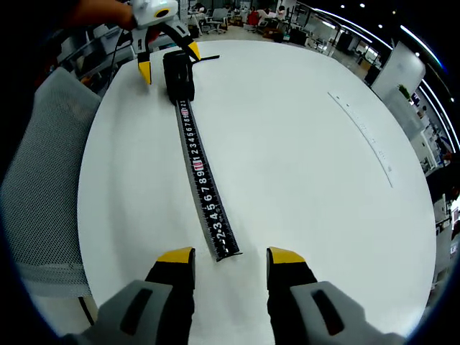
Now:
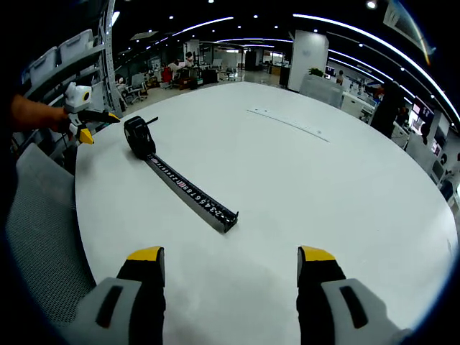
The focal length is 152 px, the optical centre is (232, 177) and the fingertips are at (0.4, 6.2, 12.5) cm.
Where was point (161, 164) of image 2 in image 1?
[190, 121]
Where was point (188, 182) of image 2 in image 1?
[208, 166]
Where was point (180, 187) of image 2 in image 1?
[193, 169]
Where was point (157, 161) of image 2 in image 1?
[188, 114]
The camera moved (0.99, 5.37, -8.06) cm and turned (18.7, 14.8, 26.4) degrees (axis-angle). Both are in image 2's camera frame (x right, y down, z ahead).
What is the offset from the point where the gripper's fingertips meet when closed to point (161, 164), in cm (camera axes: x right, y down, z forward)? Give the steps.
Match in image 1: (190, 121)
Lens distortion: small
With the camera's turn undone = (190, 121) rotated by (-18.7, -14.8, -26.4) degrees = (136, 203)
Shift in y = 203 - 164 = 39 px
Pixels from centre = 203 - 177 = 26 px
Depth = (focal length × move down - pixels from centre × move ahead) / shift = (152 × 5.37 - 26 × (-8.06)) / 39 = (816.24 - (-209.56)) / 39 = 1025.8 / 39 = 26.3 cm
Right of the camera ≈ -13.4 cm
Down from the camera ≈ -2.6 cm
Offset = (right, down, depth) - fingertips = (-13.4, -2.6, 26.3) - (0.4, 6.2, 12.5) = (-13.8, -8.8, 13.8) cm
If I closed now, would that point be between the fingertips? no
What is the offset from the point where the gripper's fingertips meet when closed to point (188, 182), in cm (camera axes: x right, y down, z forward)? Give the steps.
Match in image 1: (208, 166)
Lens distortion: small
With the camera's turn undone = (208, 166) rotated by (-18.7, -14.8, -26.4) degrees = (174, 240)
Shift in y = 240 - 182 = 58 px
Pixels from centre = 240 - 177 = 63 px
Depth = (focal length × move down - pixels from centre × move ahead) / shift = (152 × 5.37 - 63 × (-8.06)) / 58 = (816.24 - (-507.78)) / 58 = 1324.02 / 58 = 22.8 cm
Right of the camera ≈ -6.8 cm
Down from the camera ≈ 0.7 cm
Offset = (right, down, depth) - fingertips = (-6.8, 0.7, 22.8) - (0.4, 6.2, 12.5) = (-7.2, -5.5, 10.3) cm
If I closed now, would that point be between the fingertips? no
